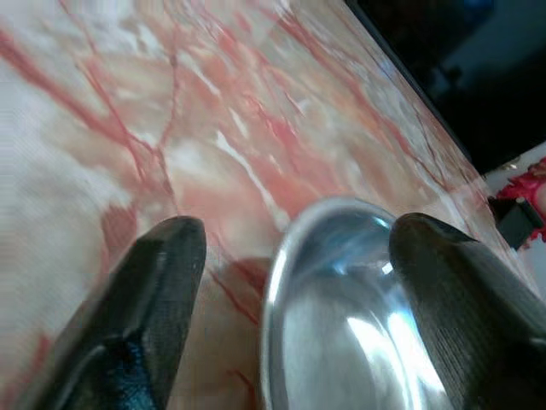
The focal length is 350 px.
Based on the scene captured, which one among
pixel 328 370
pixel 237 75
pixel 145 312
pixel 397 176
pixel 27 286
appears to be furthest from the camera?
pixel 397 176

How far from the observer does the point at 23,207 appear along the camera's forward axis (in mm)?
113

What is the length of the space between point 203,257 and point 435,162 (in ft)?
1.663

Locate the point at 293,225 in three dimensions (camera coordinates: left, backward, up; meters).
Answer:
(-0.007, -0.143, -0.008)

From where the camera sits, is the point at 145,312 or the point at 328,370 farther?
the point at 328,370

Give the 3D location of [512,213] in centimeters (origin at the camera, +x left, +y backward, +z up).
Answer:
(-42.8, -63.0, -1.4)

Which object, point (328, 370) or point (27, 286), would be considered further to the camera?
point (328, 370)

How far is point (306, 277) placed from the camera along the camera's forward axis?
174mm

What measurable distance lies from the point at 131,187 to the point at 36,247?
0.045 m

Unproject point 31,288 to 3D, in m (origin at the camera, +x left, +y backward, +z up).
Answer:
(0.073, -0.103, -0.025)

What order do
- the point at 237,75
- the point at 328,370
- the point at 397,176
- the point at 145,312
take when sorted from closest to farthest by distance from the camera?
the point at 145,312 → the point at 328,370 → the point at 237,75 → the point at 397,176

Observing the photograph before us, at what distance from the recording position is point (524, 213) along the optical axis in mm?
635

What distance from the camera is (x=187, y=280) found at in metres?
0.086

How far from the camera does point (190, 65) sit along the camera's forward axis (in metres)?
0.218

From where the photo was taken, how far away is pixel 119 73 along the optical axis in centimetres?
17.5

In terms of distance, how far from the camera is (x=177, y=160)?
17.3 centimetres

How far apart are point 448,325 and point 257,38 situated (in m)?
0.295

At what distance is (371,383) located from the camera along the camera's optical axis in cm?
17.4

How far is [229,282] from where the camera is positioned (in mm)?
153

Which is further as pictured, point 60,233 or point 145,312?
point 60,233

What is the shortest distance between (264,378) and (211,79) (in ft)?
0.607

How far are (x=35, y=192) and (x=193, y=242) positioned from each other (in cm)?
6.6

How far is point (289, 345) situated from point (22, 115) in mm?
140
